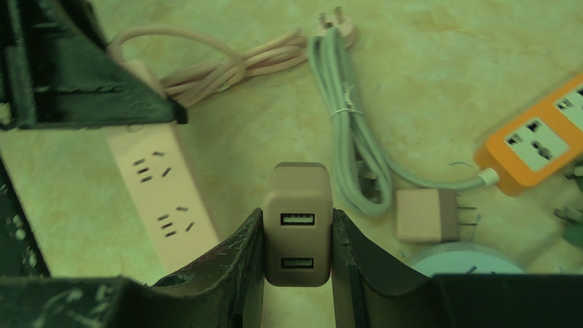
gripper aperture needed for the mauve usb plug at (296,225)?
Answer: About 2.5 cm.
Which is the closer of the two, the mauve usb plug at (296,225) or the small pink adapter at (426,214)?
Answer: The mauve usb plug.
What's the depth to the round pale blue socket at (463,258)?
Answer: About 21.5 cm.
